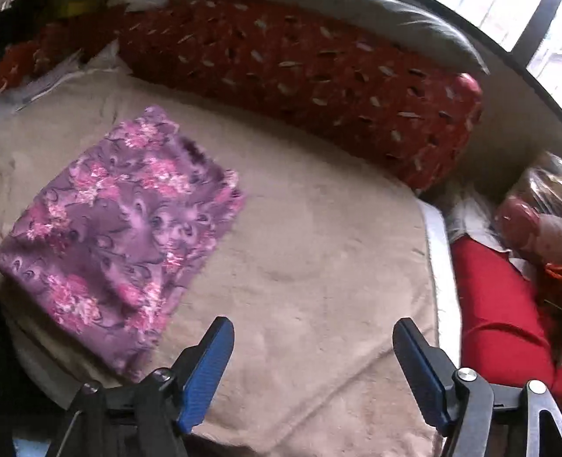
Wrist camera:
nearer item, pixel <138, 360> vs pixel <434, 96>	Pixel <138, 360>.
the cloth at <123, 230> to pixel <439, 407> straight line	0.297 m.
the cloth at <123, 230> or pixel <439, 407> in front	Pixel <439, 407>.
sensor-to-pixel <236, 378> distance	0.197 m.
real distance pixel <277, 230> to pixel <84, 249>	0.225 m.
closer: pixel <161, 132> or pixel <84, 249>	Pixel <84, 249>.
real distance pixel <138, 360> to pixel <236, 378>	0.085 m.
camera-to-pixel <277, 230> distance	0.327 m.
